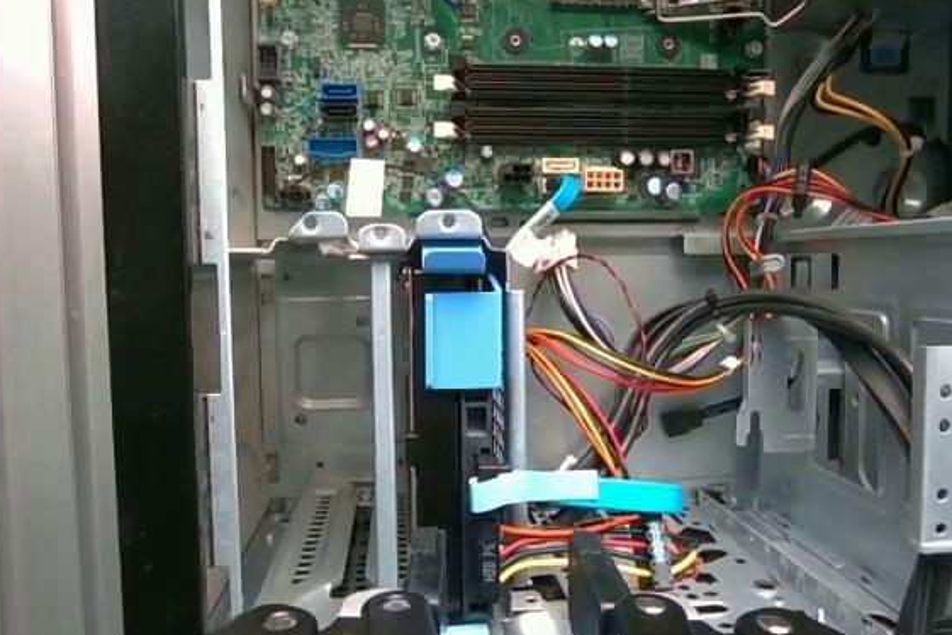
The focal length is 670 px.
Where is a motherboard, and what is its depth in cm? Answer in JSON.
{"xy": [467, 51], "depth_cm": 31.1}
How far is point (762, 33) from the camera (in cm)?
32.3
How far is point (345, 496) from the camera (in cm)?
31.4
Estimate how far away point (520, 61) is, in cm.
31.4
